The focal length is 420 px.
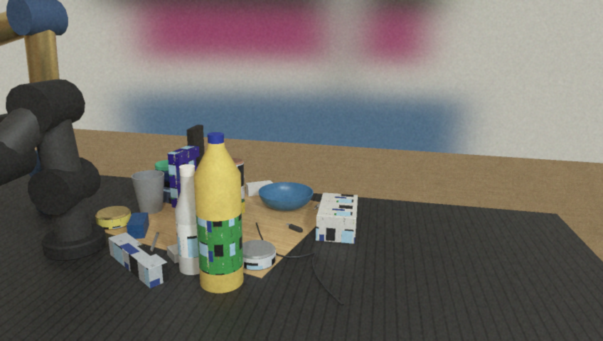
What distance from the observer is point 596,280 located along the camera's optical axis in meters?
0.906

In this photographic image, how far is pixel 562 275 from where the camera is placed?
92.2 centimetres

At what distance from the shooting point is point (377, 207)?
50.07 inches

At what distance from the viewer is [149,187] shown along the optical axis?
1155mm

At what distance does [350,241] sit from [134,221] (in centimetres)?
53.6

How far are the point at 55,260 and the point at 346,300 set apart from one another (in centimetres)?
64.7

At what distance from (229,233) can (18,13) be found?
763 mm

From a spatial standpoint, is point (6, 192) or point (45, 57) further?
point (6, 192)

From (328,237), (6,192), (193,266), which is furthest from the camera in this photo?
(6,192)

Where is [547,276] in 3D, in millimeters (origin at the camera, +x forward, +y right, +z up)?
(918, 533, -230)

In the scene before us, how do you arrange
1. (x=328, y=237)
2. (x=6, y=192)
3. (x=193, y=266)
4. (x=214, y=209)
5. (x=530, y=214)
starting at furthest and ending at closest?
1. (x=6, y=192)
2. (x=530, y=214)
3. (x=328, y=237)
4. (x=193, y=266)
5. (x=214, y=209)

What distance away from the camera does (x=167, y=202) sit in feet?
4.148

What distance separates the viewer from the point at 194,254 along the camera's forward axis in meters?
0.885

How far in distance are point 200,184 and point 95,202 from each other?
656mm

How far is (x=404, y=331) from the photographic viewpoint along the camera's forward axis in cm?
73.9

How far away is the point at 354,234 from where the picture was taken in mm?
1035

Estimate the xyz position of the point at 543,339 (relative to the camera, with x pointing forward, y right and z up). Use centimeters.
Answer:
(72.7, 41.4, -28.9)

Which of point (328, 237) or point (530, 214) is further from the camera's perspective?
point (530, 214)

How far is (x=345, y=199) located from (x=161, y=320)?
0.560 metres

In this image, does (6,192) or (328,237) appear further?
(6,192)

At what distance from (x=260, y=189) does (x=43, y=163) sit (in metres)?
0.561

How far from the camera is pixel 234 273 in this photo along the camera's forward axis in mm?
838

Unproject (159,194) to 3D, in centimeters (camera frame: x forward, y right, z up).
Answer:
(118.3, -39.5, -6.6)
